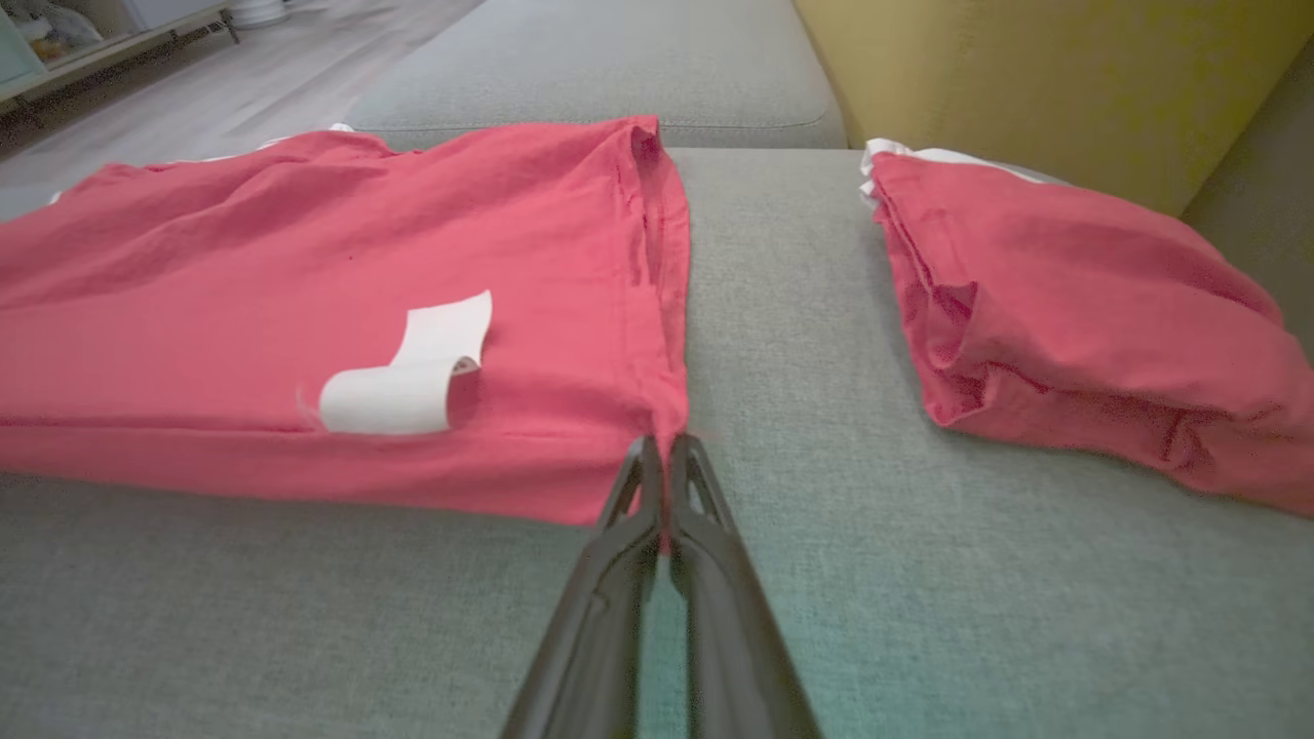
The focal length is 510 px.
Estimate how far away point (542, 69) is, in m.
0.520
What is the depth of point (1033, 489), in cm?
16.0
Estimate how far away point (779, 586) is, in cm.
14.2
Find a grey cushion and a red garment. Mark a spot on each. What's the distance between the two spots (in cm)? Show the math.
Grey cushion: at (704, 63), depth ≈ 52.6 cm
Red garment: at (1096, 342), depth ≈ 15.2 cm
Gap across the image ≈ 35.5 cm
Depth gap = 52.6 − 15.2 = 37.4 cm
Distance = √(gap across the image² + depth gap²) = √(35.5² + 37.4²) = 51.6 cm
